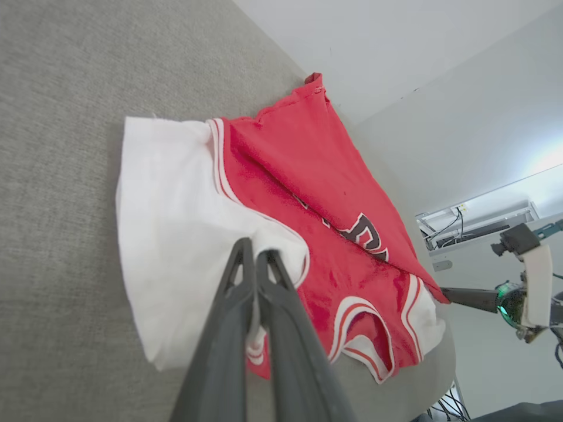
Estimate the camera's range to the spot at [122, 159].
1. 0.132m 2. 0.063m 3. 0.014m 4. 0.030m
1
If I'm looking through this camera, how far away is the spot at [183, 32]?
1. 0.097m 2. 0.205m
2
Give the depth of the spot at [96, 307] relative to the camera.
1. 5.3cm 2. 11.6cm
2
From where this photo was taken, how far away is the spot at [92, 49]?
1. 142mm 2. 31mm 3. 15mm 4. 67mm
1
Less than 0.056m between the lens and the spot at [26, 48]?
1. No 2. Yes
1
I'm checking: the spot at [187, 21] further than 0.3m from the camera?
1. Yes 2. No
2
